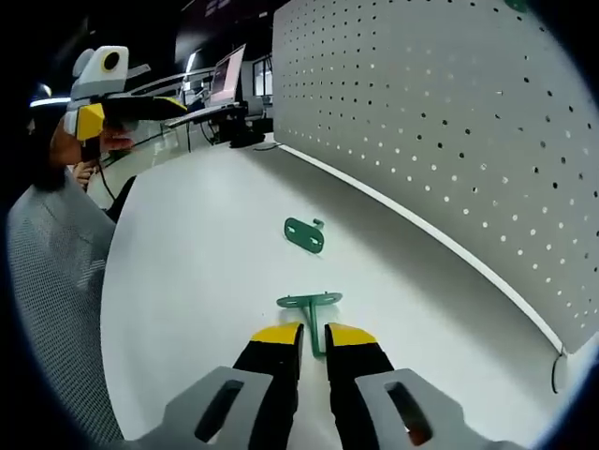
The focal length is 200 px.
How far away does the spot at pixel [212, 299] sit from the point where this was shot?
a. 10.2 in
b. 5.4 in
b
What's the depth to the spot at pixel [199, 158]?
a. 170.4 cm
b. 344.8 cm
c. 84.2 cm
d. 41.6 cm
d
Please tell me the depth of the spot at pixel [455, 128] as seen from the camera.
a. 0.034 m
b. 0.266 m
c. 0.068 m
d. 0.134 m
d
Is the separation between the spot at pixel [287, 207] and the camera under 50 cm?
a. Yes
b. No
a
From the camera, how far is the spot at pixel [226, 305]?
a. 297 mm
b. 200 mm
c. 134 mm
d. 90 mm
c
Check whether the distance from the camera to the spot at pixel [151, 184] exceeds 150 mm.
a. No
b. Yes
b
